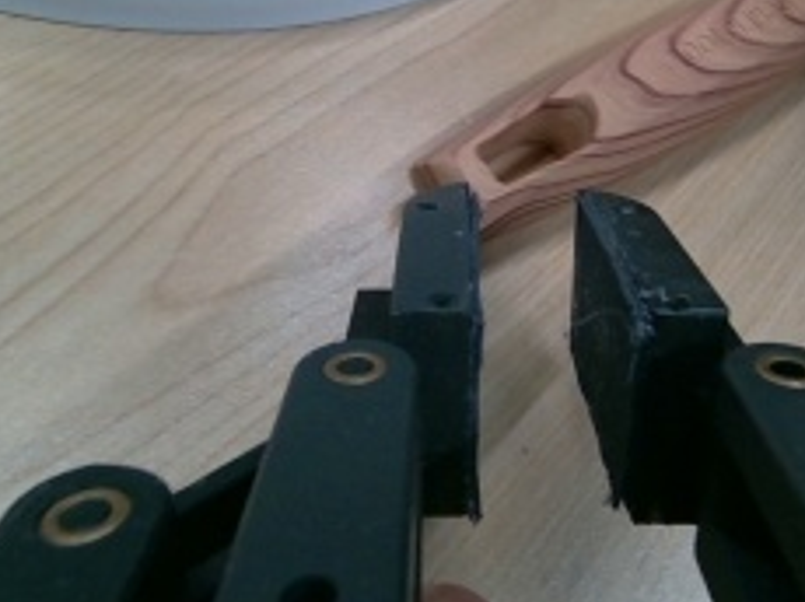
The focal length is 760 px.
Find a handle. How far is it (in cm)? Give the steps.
Location: (568, 138)
Edges: (631, 39), (681, 136)
Span in pixels = sqrt((681 - 631)**2 + (136 - 39)**2) = 109 px
Real span ~ 1.9 cm
Distance = focal length * real span / span in pixels = 760 * 1.9 / 109 = 13.2 cm
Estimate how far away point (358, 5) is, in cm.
13.2
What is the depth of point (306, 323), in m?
0.104
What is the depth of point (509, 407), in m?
0.107
